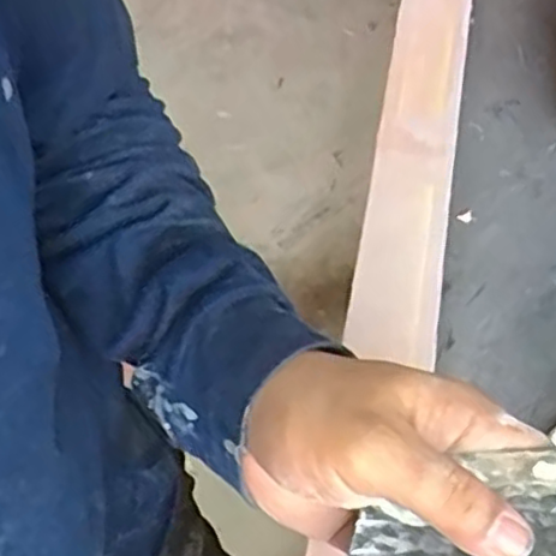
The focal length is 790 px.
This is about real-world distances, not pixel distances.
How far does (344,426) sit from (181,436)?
0.313 ft

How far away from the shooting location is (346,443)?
25.8 cm

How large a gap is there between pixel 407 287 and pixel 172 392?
0.17 m

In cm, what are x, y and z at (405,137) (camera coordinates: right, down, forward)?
(8.2, -8.9, 50.9)

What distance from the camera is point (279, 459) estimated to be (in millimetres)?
275

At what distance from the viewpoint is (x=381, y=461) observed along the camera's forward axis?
10.01 inches

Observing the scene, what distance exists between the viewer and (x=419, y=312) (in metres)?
0.44

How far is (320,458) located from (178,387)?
8.7 cm

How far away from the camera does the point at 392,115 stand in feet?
1.71

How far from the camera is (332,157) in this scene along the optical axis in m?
2.53

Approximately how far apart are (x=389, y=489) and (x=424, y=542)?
0.100ft

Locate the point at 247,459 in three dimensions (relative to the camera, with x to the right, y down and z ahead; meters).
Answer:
(-0.011, 0.069, 0.301)

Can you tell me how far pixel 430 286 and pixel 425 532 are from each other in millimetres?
202

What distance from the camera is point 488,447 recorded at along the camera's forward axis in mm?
277

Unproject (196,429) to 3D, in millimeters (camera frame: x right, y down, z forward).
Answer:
(-33, 62, 325)

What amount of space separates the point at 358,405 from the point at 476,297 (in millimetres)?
350

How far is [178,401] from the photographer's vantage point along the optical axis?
328mm

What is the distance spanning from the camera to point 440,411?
27.7cm
